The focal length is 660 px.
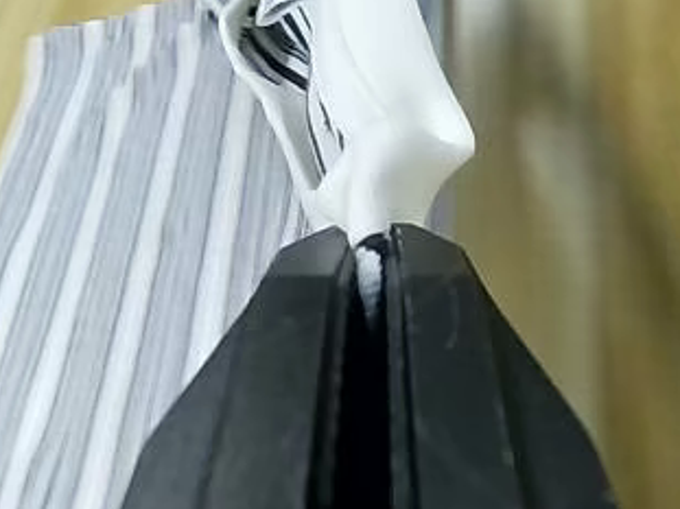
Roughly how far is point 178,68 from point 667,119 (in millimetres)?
203

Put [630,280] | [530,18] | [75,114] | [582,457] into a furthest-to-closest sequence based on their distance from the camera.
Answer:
[75,114]
[530,18]
[630,280]
[582,457]

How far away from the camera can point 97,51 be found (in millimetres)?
329

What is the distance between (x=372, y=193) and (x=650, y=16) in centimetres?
15.9

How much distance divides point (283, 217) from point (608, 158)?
10.9cm

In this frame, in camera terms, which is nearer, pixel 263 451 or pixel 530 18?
pixel 263 451

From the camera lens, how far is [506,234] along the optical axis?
0.654ft

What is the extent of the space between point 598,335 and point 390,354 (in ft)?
0.404

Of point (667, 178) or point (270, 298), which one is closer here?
point (270, 298)

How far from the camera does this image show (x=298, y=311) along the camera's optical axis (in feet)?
0.232

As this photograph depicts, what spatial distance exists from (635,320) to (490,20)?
0.125 metres

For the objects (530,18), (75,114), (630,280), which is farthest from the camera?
(75,114)

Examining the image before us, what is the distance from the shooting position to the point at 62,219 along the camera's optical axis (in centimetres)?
28.5

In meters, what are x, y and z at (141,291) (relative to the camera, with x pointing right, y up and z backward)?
(-0.071, -0.013, -0.248)

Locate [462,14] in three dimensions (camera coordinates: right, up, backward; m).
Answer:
(0.047, 0.092, -0.243)

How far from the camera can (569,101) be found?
8.20 inches

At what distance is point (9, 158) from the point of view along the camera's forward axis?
1.060 feet

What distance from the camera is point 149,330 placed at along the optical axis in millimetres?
237

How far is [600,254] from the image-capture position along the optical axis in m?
0.182

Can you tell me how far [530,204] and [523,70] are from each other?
0.053 metres

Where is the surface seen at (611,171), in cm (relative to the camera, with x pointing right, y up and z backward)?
(8.1, 2.5, -19.1)

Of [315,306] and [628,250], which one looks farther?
[628,250]

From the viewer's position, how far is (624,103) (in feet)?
0.651
